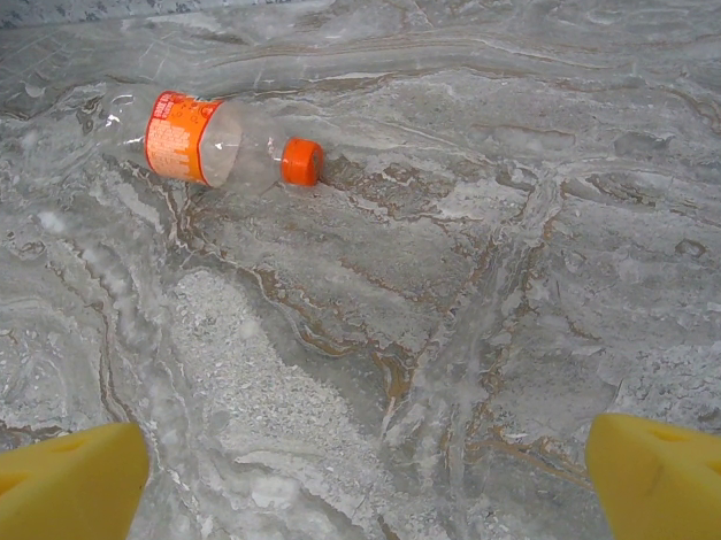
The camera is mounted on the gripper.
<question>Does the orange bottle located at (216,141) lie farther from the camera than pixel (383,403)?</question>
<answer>yes</answer>
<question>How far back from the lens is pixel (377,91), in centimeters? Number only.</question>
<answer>34.9</answer>
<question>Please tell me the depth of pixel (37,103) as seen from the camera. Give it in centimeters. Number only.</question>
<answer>42.2</answer>
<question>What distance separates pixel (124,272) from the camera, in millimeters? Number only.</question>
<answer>309</answer>
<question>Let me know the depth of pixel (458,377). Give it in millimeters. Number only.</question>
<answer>237</answer>
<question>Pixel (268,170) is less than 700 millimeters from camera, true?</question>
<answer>yes</answer>
